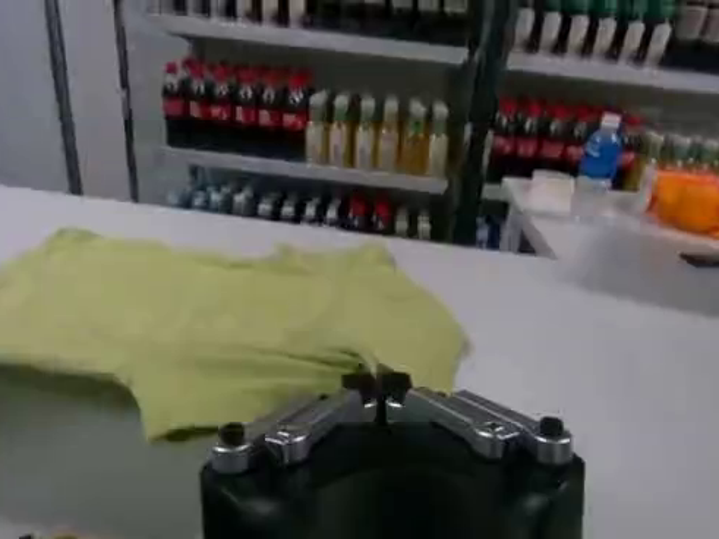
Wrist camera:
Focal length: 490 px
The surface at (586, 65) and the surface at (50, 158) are 7.1 ft apart.
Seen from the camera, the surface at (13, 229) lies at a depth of 2.1 ft.
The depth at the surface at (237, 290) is 1.8 ft.
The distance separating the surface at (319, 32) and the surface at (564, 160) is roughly 2.6 ft.
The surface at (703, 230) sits 3.2 ft from the camera.
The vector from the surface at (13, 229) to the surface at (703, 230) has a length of 4.0 ft.
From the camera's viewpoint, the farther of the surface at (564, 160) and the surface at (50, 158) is the surface at (50, 158).
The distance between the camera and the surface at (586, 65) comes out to 4.4 ft.
